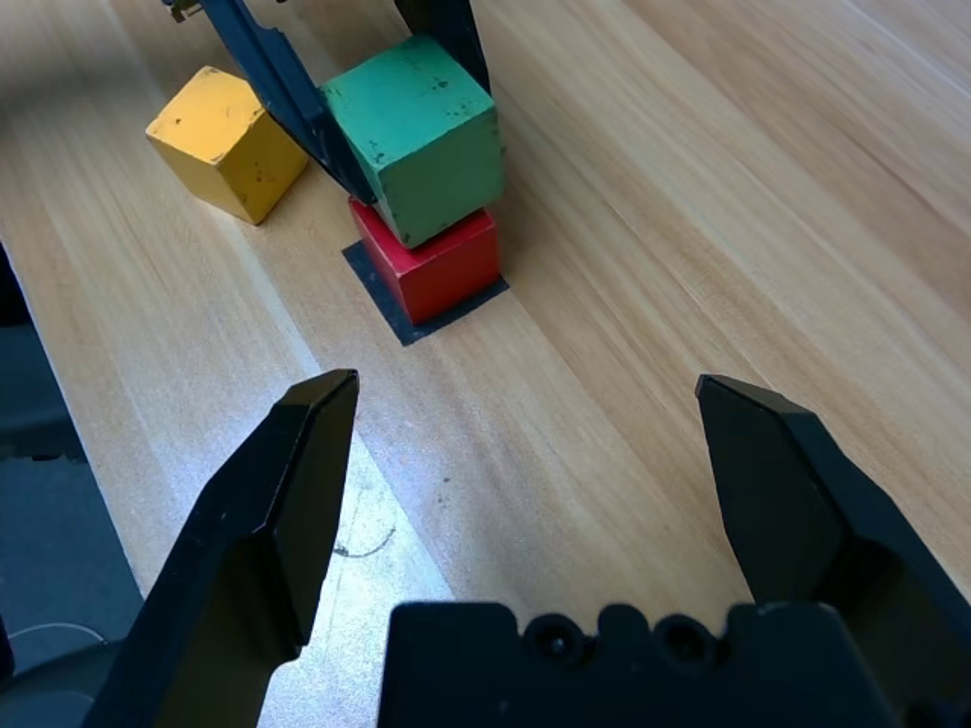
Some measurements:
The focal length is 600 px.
### Horizontally in the camera view, the space between the yellow block @ (217, 137) and the green block @ (416, 117) lies on which side of the green block @ (416, 117), left or right?
[A] left
[B] right
A

### Should a gripper that must stay clear of the red block @ (433, 276) avoid moving right from the yellow block @ (217, 137), as seen by the camera?
[A] yes
[B] no
A

